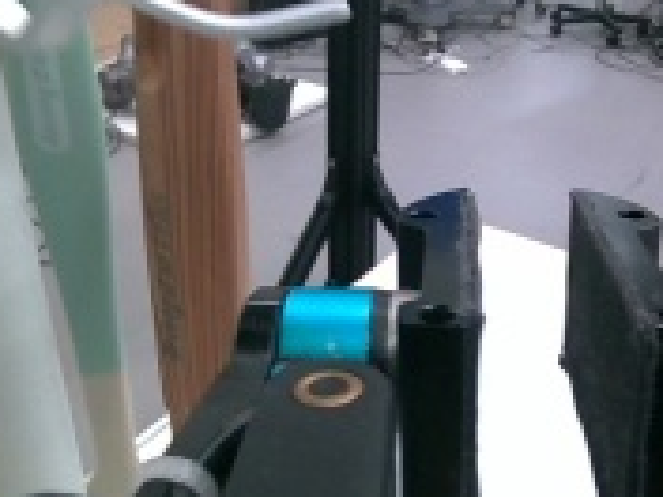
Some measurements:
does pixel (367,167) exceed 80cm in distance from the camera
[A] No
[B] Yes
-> B
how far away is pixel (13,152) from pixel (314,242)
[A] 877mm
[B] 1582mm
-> B
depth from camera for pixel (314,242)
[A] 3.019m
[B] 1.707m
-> B
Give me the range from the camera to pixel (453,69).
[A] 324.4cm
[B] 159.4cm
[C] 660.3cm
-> A
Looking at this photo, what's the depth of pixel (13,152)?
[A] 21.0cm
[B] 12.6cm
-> B
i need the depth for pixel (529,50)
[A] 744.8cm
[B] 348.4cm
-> B
